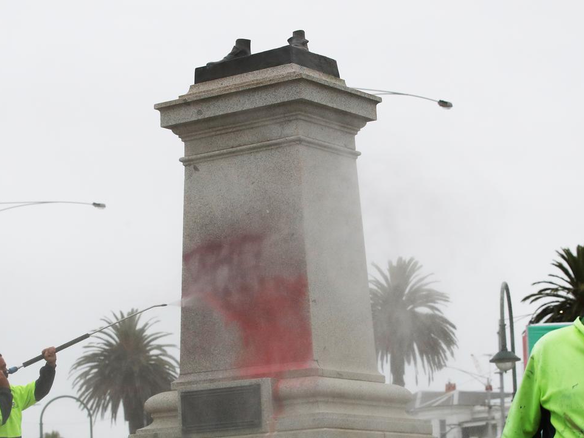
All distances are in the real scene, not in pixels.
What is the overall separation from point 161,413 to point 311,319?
1.53 metres

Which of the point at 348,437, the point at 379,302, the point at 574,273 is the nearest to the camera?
the point at 348,437

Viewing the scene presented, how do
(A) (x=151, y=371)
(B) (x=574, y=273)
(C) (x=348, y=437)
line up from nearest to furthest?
(C) (x=348, y=437) → (B) (x=574, y=273) → (A) (x=151, y=371)

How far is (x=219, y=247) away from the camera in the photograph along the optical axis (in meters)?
10.9

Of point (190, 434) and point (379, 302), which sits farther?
point (379, 302)

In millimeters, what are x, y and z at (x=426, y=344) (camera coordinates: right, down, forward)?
(4695, 4376, 47460)

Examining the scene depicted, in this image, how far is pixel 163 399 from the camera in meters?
10.9

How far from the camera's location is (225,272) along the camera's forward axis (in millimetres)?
10860

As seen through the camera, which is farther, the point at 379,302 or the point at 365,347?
the point at 379,302

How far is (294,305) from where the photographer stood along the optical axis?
34.3 ft

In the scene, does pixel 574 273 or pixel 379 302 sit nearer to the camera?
pixel 379 302

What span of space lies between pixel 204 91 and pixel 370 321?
2.33 m

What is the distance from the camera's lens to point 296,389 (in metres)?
10.1

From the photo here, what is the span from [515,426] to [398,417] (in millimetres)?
5215

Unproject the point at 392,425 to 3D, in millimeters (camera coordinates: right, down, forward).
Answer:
(768, 1584, 10397)

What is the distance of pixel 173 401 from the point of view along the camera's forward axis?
10783mm

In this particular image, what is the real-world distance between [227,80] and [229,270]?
1.60 metres

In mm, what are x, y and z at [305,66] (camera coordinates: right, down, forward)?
(113, -1256, 11160)

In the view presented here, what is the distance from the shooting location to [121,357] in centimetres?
6250

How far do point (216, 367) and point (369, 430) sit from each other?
1357mm

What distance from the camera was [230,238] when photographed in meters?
10.9

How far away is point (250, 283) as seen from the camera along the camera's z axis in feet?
35.2

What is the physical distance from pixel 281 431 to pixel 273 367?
0.59 m
